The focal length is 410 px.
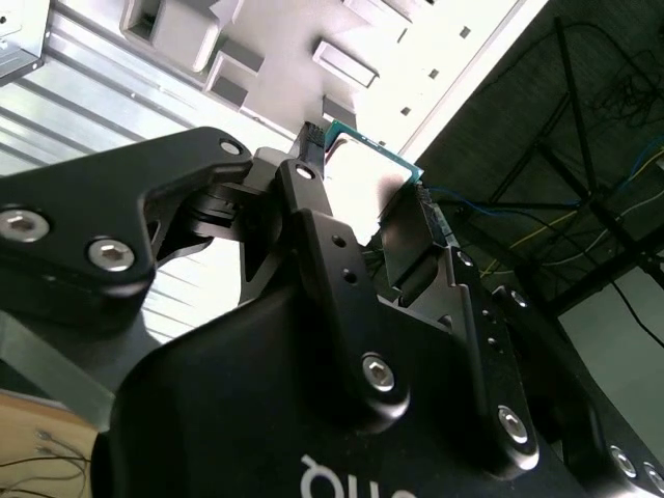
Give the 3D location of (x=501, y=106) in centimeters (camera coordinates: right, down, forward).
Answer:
(51.2, -42.1, 121.8)

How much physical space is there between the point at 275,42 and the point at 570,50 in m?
1.124

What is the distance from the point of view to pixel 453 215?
1435mm

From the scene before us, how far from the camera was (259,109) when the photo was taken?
0.377 m

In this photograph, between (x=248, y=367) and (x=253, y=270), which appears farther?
(x=253, y=270)

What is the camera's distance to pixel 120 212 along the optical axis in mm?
73

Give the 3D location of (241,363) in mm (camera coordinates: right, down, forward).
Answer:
(-14, 19, 66)

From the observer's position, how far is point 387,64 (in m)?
0.354

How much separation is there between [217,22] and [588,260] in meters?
1.734

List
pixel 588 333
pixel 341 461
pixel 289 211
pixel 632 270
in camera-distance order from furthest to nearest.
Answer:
1. pixel 588 333
2. pixel 632 270
3. pixel 289 211
4. pixel 341 461

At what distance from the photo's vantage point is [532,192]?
1377 mm

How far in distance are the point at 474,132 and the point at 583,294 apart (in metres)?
0.597

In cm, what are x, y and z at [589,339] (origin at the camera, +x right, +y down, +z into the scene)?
(78.7, 27.9, 123.2)

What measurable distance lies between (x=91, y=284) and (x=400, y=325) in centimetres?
6.1

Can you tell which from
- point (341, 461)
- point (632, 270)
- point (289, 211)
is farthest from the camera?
point (632, 270)

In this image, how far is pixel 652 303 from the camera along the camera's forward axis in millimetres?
1091

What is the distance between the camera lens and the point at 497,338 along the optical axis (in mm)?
95

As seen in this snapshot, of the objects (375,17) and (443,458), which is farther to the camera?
(375,17)

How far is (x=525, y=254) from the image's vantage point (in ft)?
5.087

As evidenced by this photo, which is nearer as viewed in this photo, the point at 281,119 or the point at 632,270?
the point at 281,119

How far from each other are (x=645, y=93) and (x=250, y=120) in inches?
52.59

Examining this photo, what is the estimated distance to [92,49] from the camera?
0.349 m

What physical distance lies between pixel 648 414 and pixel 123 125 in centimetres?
135.2
